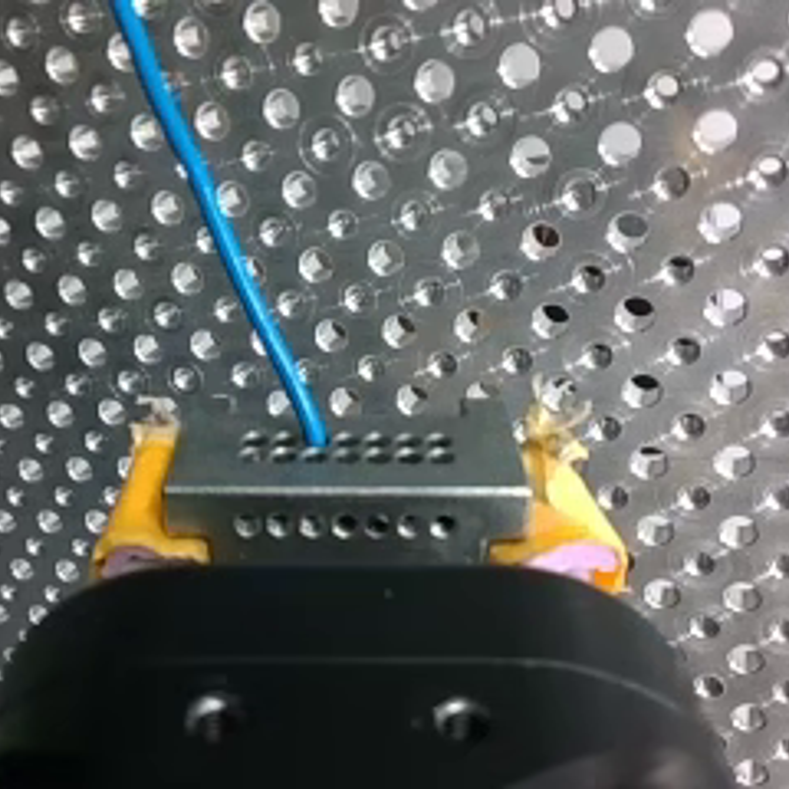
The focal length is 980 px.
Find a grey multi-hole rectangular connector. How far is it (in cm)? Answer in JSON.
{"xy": [409, 494], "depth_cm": 11.4}
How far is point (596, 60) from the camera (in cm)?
21.4
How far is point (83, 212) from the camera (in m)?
0.279
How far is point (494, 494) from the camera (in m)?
0.115
